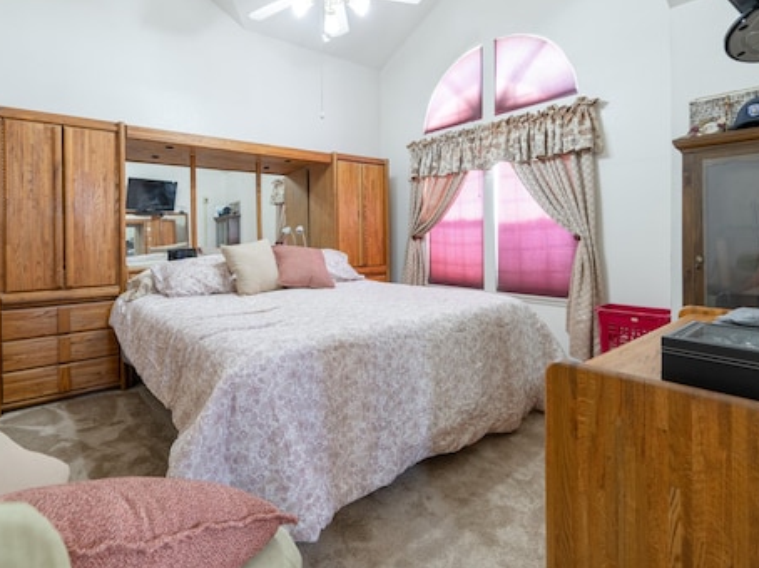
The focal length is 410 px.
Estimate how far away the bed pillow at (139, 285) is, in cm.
283.5
